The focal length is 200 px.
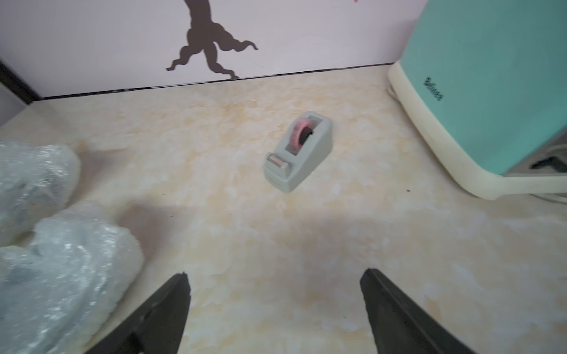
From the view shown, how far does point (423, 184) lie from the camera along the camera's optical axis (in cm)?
27.6

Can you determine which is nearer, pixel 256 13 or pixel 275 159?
pixel 275 159

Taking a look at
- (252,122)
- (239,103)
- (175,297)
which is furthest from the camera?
(239,103)

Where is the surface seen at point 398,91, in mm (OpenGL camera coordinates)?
(217, 134, -355)

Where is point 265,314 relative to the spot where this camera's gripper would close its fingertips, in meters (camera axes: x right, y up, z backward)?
(-0.014, -0.091, -0.116)

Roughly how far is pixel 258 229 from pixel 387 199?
179 mm

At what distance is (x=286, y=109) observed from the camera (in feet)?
1.396

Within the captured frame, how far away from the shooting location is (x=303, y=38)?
465 mm

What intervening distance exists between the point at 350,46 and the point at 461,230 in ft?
1.356

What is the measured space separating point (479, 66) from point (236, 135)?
1.175 ft

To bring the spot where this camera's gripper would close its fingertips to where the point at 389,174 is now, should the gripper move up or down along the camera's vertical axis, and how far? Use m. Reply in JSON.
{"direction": "up", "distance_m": 0.048}

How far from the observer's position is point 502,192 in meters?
0.226

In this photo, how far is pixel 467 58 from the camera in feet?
0.769

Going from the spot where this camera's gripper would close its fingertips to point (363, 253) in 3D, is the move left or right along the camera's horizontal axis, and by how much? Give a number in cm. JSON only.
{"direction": "right", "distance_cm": 10.1}

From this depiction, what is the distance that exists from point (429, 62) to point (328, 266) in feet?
1.012

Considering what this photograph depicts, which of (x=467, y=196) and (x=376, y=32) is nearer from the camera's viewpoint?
(x=467, y=196)

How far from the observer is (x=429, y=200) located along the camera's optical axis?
26.1cm

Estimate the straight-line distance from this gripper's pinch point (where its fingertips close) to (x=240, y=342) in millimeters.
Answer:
156

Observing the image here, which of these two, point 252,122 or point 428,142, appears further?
point 252,122

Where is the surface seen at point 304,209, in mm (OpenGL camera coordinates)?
(38, -48, -279)

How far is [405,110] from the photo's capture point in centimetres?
33.4

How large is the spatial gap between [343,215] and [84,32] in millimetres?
730

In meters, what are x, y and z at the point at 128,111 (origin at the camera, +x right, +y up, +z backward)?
(-0.395, 0.151, -0.527)

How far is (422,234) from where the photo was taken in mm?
238

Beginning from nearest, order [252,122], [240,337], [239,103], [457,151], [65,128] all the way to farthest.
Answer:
[240,337], [457,151], [252,122], [239,103], [65,128]

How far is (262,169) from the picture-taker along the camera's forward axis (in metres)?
0.333

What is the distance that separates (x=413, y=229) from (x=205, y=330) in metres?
0.262
